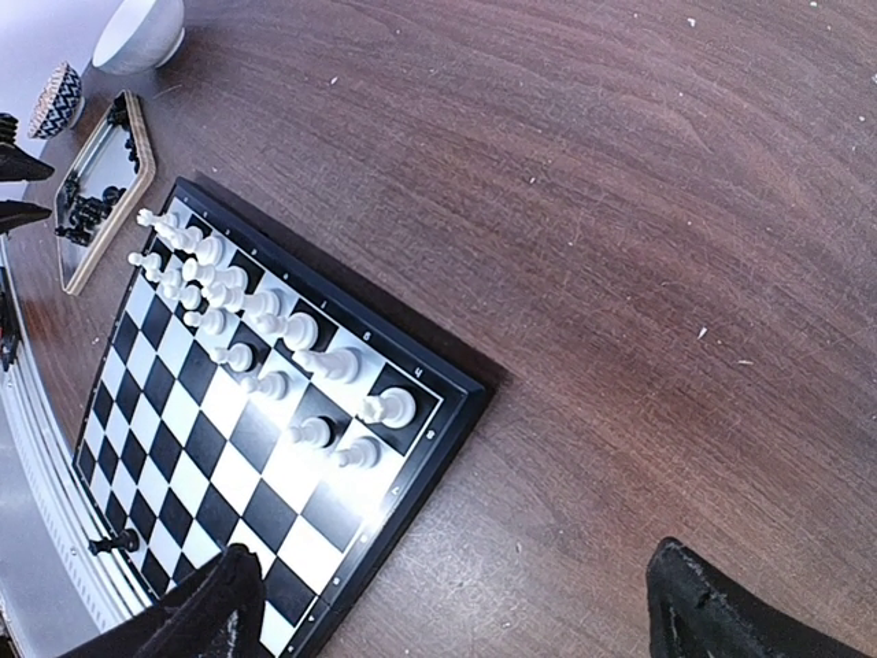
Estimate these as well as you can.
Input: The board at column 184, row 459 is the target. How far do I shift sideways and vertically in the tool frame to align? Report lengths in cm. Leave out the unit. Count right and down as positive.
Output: -17, 9
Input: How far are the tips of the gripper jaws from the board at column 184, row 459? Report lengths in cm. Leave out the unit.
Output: 24
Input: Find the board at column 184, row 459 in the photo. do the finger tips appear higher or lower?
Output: lower
